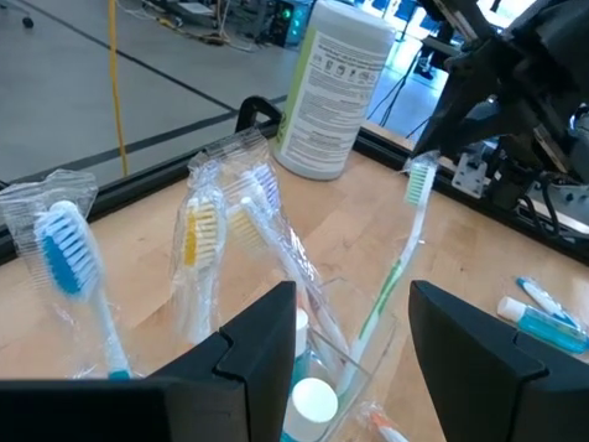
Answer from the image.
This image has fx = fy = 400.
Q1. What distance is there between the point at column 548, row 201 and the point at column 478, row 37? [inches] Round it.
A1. 18 in.

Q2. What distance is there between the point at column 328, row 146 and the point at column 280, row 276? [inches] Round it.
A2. 9 in.

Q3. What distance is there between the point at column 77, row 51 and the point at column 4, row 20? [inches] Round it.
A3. 24 in.

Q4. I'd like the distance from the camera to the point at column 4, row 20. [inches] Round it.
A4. 118 in.

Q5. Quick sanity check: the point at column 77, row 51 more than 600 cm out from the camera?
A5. No.

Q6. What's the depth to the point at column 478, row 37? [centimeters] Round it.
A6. 26 cm.

